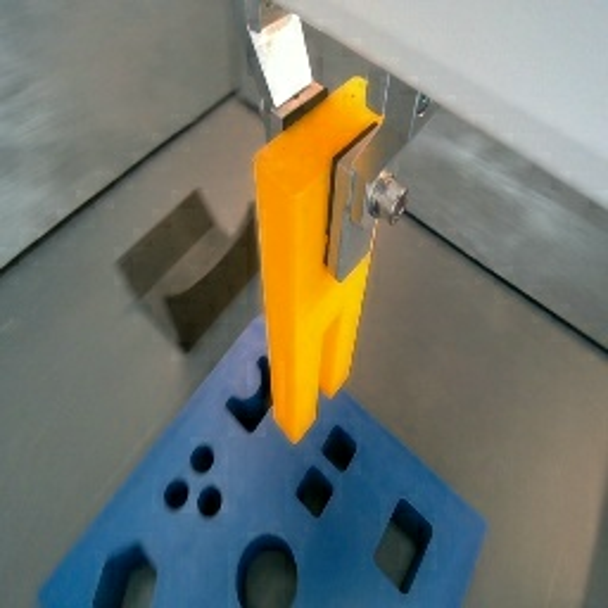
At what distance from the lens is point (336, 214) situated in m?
0.116

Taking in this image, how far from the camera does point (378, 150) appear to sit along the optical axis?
0.104 meters

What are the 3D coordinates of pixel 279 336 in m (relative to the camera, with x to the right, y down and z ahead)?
(-0.008, 0.009, 0.159)

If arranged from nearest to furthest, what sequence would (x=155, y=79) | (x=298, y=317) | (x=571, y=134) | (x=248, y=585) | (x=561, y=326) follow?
(x=571, y=134) → (x=298, y=317) → (x=248, y=585) → (x=561, y=326) → (x=155, y=79)

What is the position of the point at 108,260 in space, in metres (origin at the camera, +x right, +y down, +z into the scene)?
(-0.229, -0.042, 0.448)

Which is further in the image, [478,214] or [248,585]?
[478,214]

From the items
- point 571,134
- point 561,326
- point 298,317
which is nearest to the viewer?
point 571,134

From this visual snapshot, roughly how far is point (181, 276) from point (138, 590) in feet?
0.784

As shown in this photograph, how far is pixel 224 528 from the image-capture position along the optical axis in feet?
0.883

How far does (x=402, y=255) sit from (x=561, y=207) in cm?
16.9

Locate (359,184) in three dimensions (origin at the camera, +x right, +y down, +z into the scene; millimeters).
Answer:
(18, -26, 106)

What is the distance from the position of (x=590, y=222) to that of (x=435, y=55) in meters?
0.423

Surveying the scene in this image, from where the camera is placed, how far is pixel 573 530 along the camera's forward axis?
0.315 m

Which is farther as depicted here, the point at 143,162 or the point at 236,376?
the point at 143,162

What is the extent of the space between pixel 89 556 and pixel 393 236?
392 millimetres

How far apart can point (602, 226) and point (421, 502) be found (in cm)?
29.8

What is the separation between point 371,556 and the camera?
0.261m

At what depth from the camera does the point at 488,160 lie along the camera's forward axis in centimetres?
42.8

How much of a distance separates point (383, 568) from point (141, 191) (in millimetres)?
444

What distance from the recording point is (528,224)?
413 mm

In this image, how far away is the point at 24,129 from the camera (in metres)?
0.441

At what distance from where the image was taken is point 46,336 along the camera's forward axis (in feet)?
1.310

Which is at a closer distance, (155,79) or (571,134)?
(571,134)
